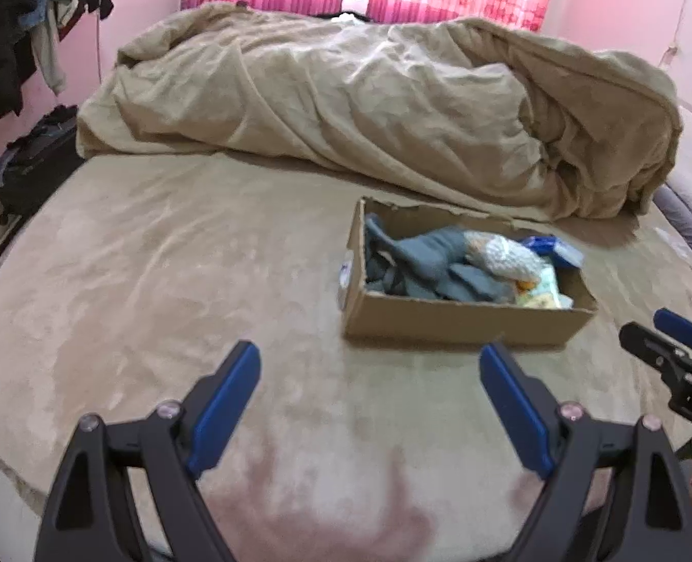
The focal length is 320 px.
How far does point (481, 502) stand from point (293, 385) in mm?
187

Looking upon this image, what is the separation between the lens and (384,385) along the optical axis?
25.0 centimetres

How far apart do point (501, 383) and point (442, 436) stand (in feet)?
0.535

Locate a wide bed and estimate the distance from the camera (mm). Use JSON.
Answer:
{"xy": [164, 281], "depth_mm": 284}

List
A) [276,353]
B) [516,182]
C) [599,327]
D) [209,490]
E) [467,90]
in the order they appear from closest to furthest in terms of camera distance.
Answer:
[209,490], [276,353], [599,327], [467,90], [516,182]

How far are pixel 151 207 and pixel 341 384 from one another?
330 mm

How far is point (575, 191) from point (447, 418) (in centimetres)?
49.8

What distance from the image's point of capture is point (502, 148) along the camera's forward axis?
1.255 feet

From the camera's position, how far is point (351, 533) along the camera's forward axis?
0.574ft

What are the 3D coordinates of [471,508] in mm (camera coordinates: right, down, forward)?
(96, 186, 190)

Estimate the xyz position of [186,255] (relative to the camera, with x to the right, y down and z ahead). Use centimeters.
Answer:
(-17.5, -2.6, 31.1)

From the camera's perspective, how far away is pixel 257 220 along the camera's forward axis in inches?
14.37

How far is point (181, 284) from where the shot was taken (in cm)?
28.5

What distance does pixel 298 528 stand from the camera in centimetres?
17.2

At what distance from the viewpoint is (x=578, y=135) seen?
38.2 cm

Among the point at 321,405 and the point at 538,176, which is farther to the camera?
the point at 538,176

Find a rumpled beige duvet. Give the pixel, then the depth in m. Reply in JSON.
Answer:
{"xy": [369, 112], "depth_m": 0.388}

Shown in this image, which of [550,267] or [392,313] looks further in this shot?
[550,267]

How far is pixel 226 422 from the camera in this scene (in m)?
0.087
